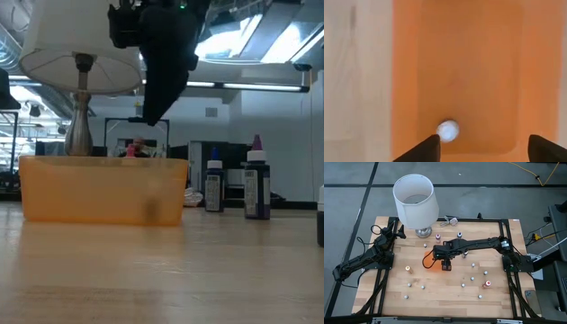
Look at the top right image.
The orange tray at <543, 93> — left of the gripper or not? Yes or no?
No

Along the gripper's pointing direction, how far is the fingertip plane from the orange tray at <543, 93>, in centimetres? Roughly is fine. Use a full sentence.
The gripper's remaining advance to be level with the orange tray at <543, 93> is 13 centimetres.

